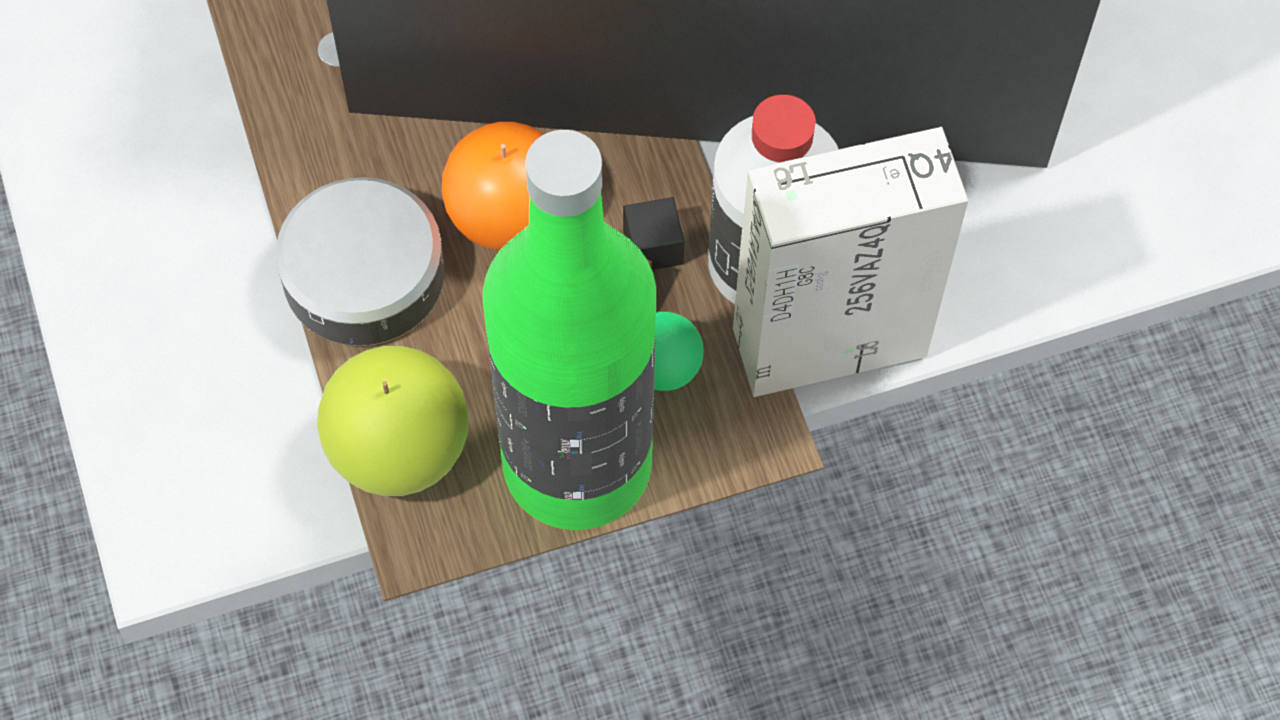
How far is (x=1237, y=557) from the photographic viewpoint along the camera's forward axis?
7.033 feet

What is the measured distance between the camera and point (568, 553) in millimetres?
2141

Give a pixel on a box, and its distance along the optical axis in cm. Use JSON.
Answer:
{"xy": [845, 259], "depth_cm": 110.9}

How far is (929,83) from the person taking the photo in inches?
48.05

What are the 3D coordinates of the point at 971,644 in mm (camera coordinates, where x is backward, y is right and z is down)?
(-2107, 293, 252)

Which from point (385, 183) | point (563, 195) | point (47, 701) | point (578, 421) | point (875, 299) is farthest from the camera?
point (47, 701)

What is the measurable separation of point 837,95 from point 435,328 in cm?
24.2

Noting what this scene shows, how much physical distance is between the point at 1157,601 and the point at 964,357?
95.7 centimetres

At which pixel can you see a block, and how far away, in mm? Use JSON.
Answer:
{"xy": [655, 231], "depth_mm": 1237}

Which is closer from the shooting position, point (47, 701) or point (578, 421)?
point (578, 421)

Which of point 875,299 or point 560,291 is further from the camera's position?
point 875,299

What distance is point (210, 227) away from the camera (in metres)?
1.271

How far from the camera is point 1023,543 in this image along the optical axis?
7.048 feet

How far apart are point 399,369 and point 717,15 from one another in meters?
0.236

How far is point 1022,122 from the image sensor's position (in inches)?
49.08

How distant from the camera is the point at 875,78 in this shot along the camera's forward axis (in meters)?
1.221

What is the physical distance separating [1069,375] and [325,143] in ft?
3.606

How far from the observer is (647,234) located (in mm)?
1236

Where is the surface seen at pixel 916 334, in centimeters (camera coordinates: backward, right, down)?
(-120.7, 14.0, -1.3)
